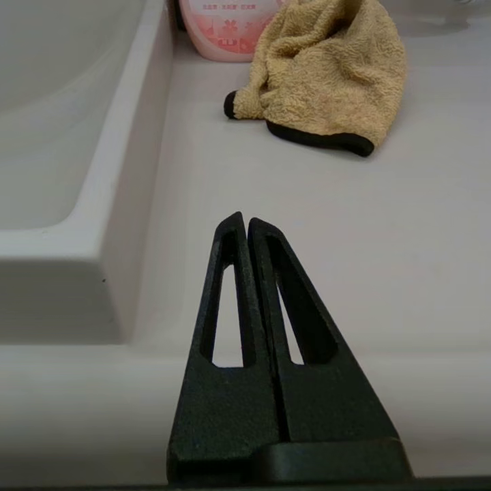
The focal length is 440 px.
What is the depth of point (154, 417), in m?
0.17
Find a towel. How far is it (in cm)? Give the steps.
Location: (324, 89)
Endpoints: (255, 50), (403, 88)
Apparent span = sqrt((403 - 255)**2 + (88 - 50)**2) = 153 px
True span ~ 11.8 cm
Distance from the camera = focal length * true span / apparent span = 440 * 11.8 / 153 = 33.9 cm
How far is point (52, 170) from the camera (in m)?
0.34
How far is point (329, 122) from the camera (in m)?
0.31
